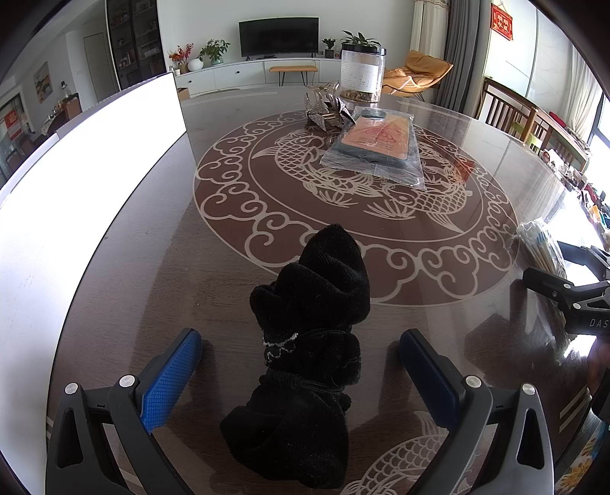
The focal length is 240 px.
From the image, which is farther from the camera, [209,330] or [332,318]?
[209,330]

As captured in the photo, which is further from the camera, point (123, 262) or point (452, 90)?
point (452, 90)

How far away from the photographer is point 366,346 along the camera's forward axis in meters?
0.11

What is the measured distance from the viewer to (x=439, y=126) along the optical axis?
0.32 metres

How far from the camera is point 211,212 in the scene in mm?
174

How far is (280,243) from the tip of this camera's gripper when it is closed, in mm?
55

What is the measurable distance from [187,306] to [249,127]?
0.837ft

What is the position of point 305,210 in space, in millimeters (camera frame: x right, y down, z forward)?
(5, -39, 173)

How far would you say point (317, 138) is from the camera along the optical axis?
24.7cm

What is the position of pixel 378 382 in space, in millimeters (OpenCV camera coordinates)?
(40, 61, 103)

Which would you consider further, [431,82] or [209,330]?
[431,82]

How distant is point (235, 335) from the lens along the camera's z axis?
11.8 centimetres

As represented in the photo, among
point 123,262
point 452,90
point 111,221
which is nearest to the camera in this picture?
point 123,262

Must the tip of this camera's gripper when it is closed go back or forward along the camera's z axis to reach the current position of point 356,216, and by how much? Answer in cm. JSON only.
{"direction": "forward", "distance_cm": 3.9}

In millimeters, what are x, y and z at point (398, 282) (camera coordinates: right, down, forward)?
(63, 12, 137)

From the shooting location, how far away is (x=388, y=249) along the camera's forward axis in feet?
0.50

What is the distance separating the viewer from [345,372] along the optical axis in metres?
0.08

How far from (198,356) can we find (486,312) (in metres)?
0.18

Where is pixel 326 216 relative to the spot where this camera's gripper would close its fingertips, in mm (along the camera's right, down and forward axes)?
(20, -68, 38)

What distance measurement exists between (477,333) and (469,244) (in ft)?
0.26

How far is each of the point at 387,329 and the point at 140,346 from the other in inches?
5.71

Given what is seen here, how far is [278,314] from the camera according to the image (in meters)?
0.09

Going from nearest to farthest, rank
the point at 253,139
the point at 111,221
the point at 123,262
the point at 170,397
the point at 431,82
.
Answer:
the point at 170,397
the point at 123,262
the point at 111,221
the point at 253,139
the point at 431,82

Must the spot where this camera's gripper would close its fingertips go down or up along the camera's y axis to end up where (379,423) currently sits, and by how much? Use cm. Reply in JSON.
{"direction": "down", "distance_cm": 4.4}

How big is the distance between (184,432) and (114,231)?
0.598 ft

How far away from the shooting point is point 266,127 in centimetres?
27.1

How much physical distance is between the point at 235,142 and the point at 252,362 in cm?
24.4
